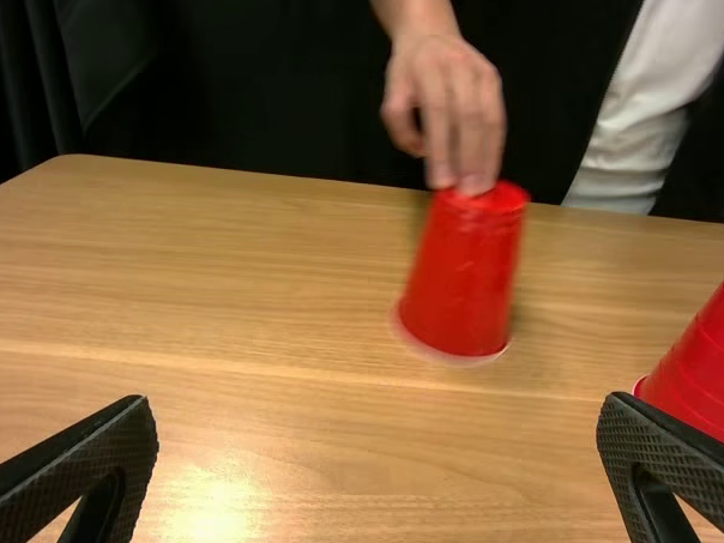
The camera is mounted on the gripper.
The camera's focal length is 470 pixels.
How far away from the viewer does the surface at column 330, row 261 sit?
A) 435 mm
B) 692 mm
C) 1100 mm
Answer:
A
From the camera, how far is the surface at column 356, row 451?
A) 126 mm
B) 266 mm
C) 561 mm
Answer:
B
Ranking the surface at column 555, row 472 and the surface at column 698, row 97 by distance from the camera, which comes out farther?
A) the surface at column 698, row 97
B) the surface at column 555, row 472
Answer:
A
